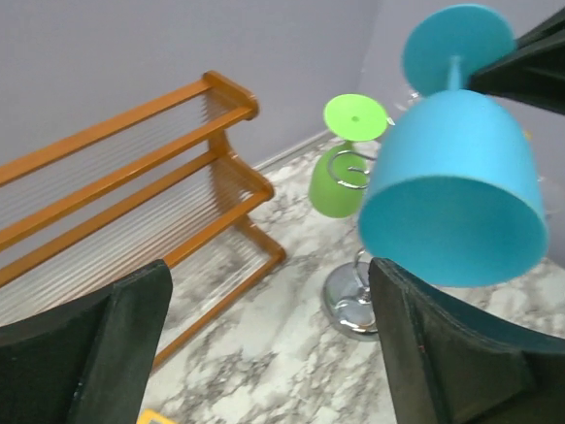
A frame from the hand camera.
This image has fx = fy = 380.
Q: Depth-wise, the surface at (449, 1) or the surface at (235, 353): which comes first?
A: The surface at (235, 353)
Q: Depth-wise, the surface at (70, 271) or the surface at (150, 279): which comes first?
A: The surface at (150, 279)
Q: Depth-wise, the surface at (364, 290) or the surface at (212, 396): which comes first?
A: The surface at (212, 396)
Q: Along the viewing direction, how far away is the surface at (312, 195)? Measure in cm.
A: 56.4 cm
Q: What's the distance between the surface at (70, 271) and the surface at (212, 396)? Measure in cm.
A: 30.6 cm
